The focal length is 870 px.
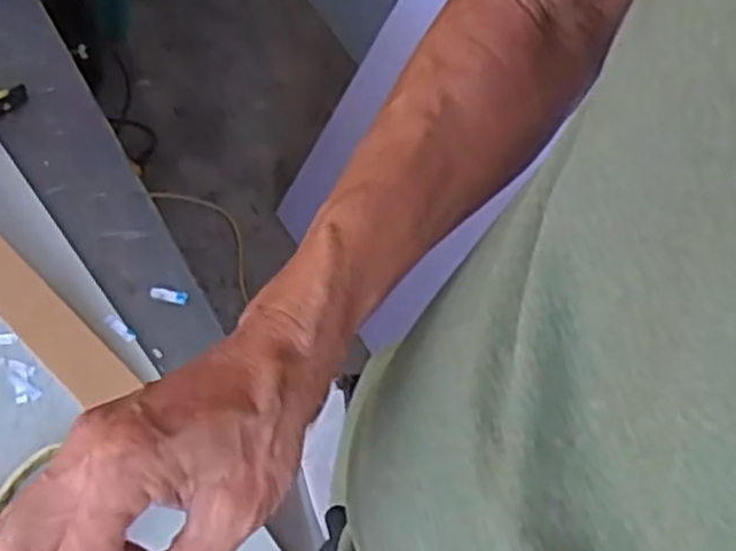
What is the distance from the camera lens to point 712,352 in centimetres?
24.6

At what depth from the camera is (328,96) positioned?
1.783 metres

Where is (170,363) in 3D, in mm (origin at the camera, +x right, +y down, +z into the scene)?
(-136, 60, 581)

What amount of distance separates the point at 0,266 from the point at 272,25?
1.398m

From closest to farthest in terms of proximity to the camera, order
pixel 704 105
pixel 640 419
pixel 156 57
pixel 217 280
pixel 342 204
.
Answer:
pixel 704 105 → pixel 640 419 → pixel 342 204 → pixel 217 280 → pixel 156 57

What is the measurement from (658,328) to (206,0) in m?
1.754

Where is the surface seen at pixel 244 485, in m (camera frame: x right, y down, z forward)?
(-0.045, 0.075, 0.308)

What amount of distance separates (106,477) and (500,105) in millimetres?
236

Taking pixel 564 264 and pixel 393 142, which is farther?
pixel 393 142

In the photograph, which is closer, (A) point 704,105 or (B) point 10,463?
(A) point 704,105

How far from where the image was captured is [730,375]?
0.812ft

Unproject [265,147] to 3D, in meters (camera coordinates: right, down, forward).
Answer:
(-0.201, -0.247, 1.667)

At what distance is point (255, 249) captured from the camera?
1.537 metres

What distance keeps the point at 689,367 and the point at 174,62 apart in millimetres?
1672

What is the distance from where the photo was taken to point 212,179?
159.5 cm

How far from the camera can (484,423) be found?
0.310 metres

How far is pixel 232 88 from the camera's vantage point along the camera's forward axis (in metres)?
1.766

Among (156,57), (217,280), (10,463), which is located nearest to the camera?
(10,463)

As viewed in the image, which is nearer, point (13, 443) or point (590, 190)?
point (590, 190)

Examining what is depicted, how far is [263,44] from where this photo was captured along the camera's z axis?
1.845 meters

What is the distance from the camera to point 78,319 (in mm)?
571

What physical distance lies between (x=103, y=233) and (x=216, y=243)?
34.94 inches

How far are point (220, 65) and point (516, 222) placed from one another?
156.2cm
